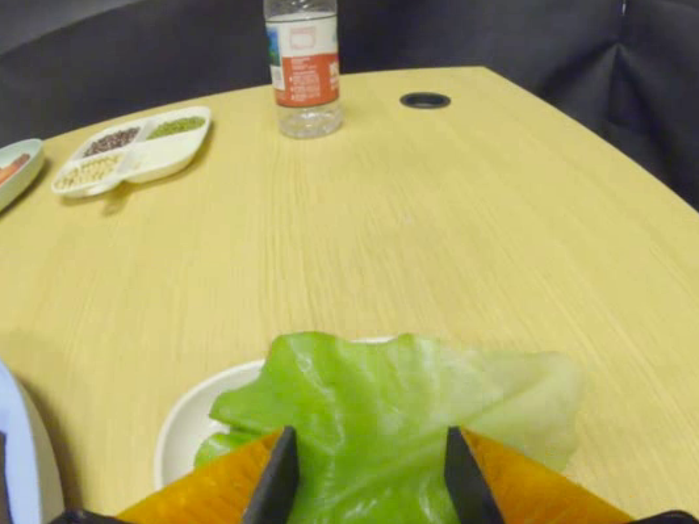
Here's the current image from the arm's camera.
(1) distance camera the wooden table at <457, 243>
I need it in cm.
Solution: Estimated at 25.4 cm.
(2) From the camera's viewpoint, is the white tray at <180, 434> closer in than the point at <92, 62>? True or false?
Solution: True.
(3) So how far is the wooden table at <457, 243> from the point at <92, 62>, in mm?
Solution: Around 701 mm.
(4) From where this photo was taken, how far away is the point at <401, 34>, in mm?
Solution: 647 mm, roughly.
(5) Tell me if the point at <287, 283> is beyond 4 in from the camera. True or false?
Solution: True.
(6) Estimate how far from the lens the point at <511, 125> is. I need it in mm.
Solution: 388 mm from the camera.
